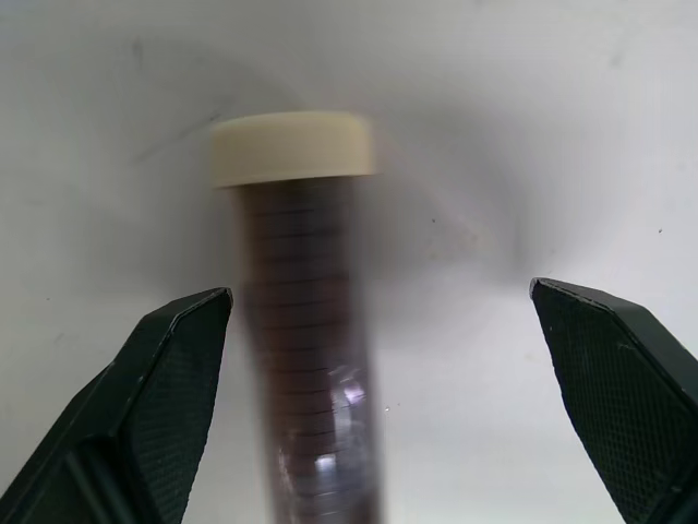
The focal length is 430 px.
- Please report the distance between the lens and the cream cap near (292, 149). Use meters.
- 0.079 metres.
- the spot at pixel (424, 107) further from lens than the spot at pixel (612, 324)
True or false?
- True.
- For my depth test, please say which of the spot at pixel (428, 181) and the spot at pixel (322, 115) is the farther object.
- The spot at pixel (428, 181).
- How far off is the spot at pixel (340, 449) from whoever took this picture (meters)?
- 0.091 metres.
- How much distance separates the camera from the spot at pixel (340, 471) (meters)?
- 0.091 metres.
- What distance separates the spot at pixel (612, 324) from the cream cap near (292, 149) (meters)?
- 0.063 metres.
